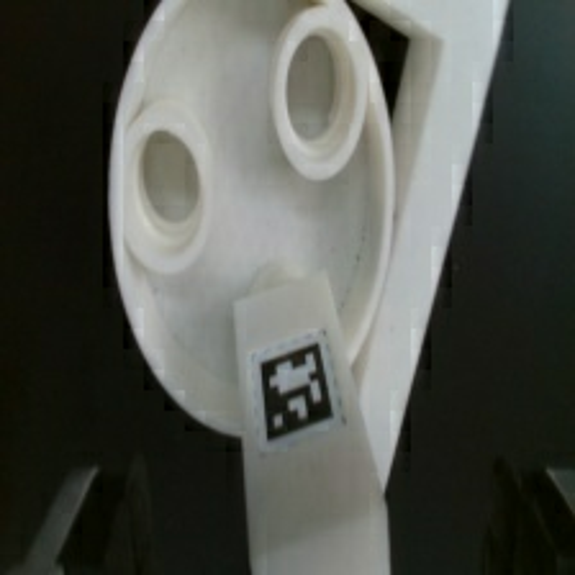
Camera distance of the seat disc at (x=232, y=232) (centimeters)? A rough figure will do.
Its depth is about 17 cm.
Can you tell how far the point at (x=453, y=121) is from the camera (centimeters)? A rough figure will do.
Estimated at 15 cm.
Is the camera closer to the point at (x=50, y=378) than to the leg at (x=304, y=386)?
no
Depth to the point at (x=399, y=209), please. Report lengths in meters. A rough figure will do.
0.16 m or so.
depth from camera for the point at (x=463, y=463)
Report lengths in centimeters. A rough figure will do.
About 22 cm.
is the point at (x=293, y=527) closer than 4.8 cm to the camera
no
